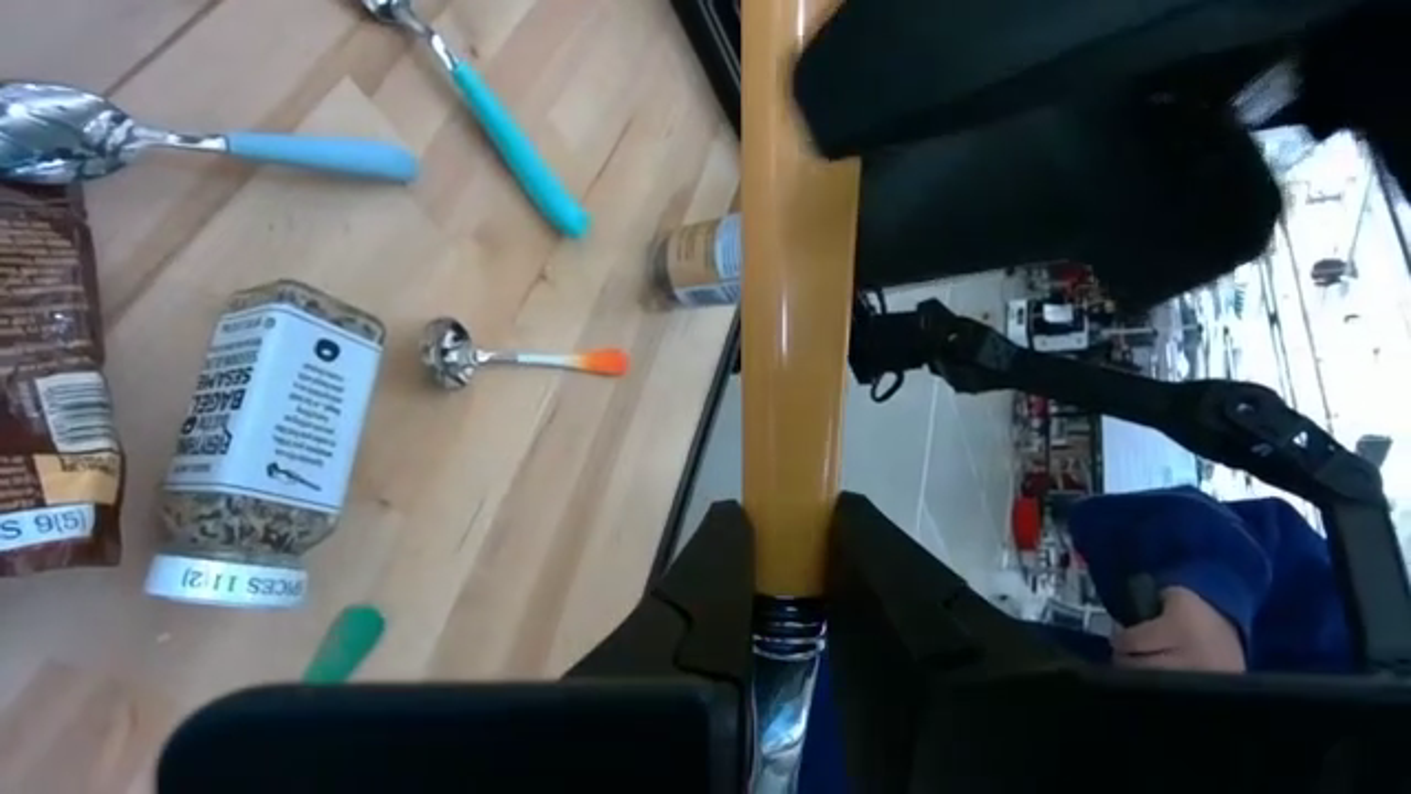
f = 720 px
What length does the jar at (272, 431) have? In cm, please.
I'd say 10.5 cm.
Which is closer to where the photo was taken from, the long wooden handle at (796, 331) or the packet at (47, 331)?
Pretty sure it's the long wooden handle.
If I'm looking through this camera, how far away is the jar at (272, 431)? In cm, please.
23.0 cm or so.
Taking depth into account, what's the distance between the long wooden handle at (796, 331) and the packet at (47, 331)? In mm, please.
approx 233 mm
